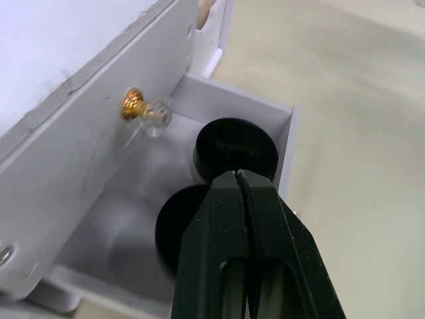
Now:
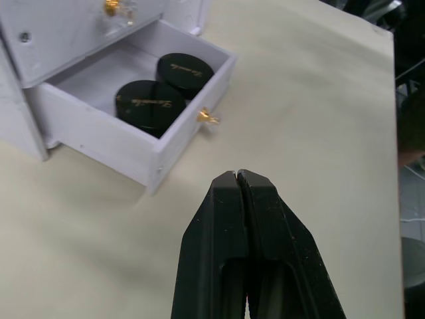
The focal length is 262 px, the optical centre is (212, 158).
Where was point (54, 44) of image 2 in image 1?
[54, 218]
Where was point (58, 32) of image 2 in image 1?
[57, 199]
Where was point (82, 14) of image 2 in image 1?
[90, 146]
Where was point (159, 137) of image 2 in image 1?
hidden
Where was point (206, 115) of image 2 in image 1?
hidden
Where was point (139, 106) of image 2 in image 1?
hidden
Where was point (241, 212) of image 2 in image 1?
on the gripper
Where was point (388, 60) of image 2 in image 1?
out of view
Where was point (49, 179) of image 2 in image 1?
out of view
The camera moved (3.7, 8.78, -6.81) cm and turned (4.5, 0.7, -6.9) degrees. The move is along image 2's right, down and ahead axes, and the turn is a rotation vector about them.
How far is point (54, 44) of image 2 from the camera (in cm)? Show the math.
Match in image 1: (54, 218)
Lens distortion: small
With the camera's turn undone = (54, 218) rotated by (-4.5, -0.7, 6.9) degrees = (39, 220)
Disparity in y = 220 − 44 = 176 px
Pixels from centre = 220 − 158 = 62 px
Depth = (focal length × move down − pixels from centre × move ahead) / disparity = (262 × 8.78 − 62 × (-6.81)) / 176 = (2300.36 − (-422.22)) / 176 = 2722.58 / 176 = 15.5 cm
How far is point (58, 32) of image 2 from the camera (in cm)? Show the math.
Match in image 1: (57, 199)
Lens distortion: small
With the camera's turn undone = (57, 199) rotated by (-4.5, -0.7, 6.9) degrees = (45, 201)
Disparity in y = 201 − 32 = 169 px
Pixels from centre = 201 − 158 = 43 px
Depth = (focal length × move down − pixels from centre × move ahead) / disparity = (262 × 8.78 − 43 × (-6.81)) / 169 = (2300.36 − (-292.83)) / 169 = 2593.19 / 169 = 15.3 cm
